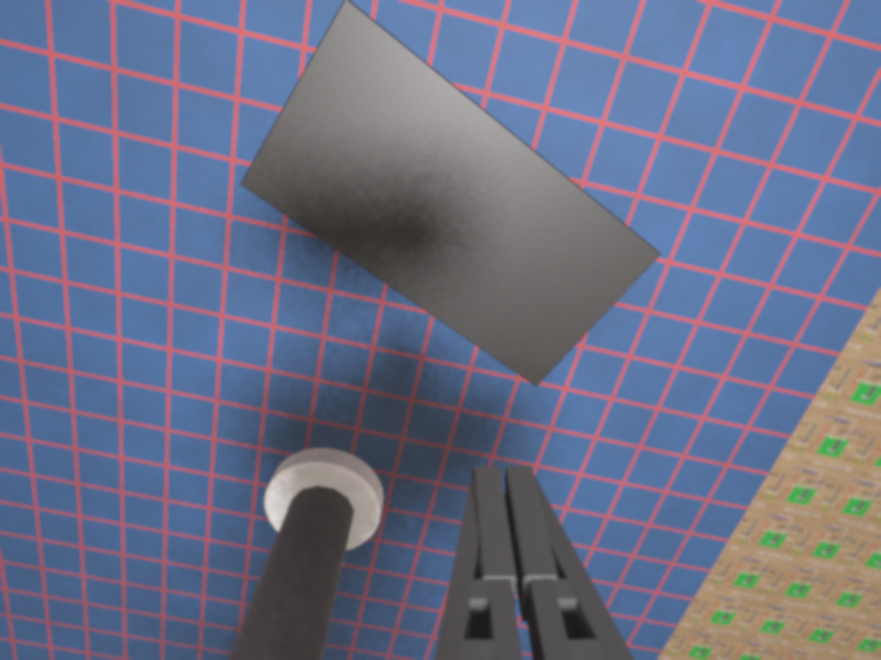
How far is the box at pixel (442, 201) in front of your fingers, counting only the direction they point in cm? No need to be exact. 20
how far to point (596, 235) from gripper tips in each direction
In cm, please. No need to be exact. 7 right, 0 up, 20 forward
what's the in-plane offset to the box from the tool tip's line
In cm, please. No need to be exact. 1 left, 2 up
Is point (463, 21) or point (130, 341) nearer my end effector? point (463, 21)
